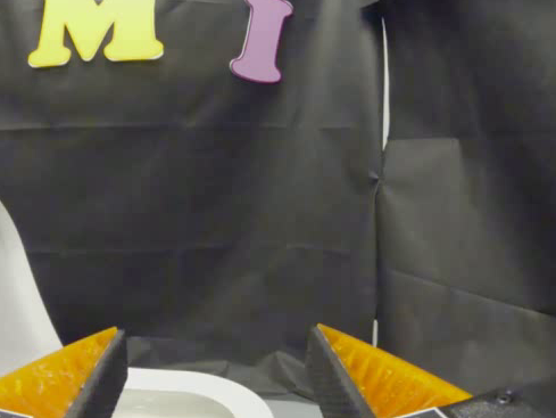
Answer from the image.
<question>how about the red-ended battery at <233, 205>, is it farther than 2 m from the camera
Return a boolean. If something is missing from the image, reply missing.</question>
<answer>missing</answer>
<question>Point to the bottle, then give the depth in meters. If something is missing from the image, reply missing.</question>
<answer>missing</answer>
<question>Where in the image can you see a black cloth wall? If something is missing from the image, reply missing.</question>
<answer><214, 207></answer>
